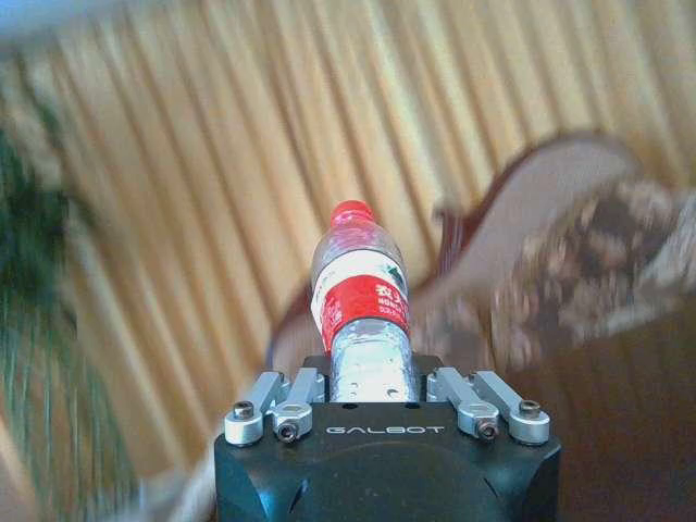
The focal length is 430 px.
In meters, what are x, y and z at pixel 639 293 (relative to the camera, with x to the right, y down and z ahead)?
(0.918, 0.083, 1.347)

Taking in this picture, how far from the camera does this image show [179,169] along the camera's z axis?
2123 mm

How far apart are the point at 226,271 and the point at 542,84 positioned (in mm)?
1891

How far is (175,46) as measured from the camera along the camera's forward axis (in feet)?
6.815

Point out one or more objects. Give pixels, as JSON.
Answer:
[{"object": "bottle", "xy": [361, 294]}]

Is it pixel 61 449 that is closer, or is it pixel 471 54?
pixel 61 449

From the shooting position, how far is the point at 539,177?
164.2 centimetres

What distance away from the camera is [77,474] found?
160.2cm

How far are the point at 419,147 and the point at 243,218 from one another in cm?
95.4

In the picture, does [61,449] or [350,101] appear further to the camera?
[350,101]

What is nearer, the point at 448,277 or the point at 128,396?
the point at 448,277

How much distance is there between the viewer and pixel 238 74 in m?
2.104

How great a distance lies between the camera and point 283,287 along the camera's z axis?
221.0 cm

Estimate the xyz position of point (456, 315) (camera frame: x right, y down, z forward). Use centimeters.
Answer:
(36.5, 16.9, 147.9)

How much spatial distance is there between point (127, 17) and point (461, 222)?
1870mm

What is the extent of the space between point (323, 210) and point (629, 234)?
1.313 meters

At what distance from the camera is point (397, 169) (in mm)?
2169

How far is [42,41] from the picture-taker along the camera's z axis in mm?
2037
